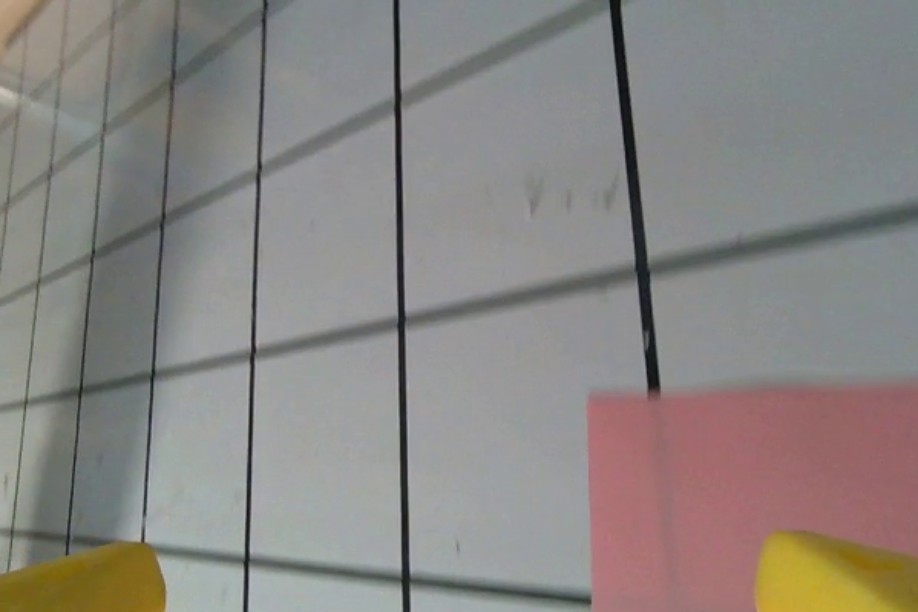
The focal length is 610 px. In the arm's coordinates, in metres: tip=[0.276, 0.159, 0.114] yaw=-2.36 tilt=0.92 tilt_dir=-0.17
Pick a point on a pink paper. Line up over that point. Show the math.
Pink paper: pixel (698, 474)
Spot straight below the gripper: (673, 531)
Error right in the image ≈ 0.009 m
Error up in the image ≈ 0.015 m
Image right, in the arm's axes = (cos(yaw), sin(yaw)) = (cos(-2.36), sin(-2.36)) = (-0.710, -0.704)
Image up, in the arm's axes = (-sin(yaw), cos(yaw)) = (0.704, -0.710)
Move = error right × image right + error up × image up = 0.009 × (-0.710, -0.704) + 0.015 × (0.704, -0.710) = (0.004, -0.017) m
Goal = tip + move = (0.276, 0.159) + (0.004, -0.017) = (0.280, 0.142) m
Length of the move = √(0.004² + (-0.017)²) = 0.017 m
Already lined up (within 0.02 m)? 0.017 < 0.02, so yes
